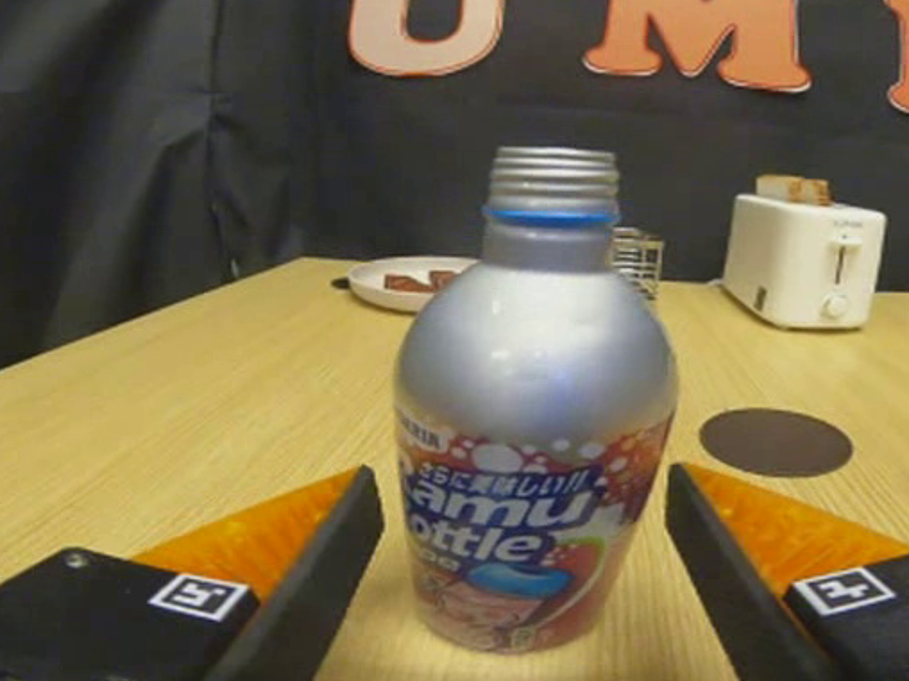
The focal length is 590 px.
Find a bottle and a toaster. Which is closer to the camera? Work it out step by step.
Bottle: at (534, 411), depth ≈ 11.4 cm
Toaster: at (804, 258), depth ≈ 52.9 cm
Comparison: 11.4 < 52.9
Closer to the camera: bottle
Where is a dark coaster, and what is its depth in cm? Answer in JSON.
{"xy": [775, 442], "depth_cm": 30.9}
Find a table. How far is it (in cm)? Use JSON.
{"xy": [149, 411], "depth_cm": 31.0}
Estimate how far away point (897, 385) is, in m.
0.391
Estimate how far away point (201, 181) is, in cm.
94.1
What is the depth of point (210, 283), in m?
0.991
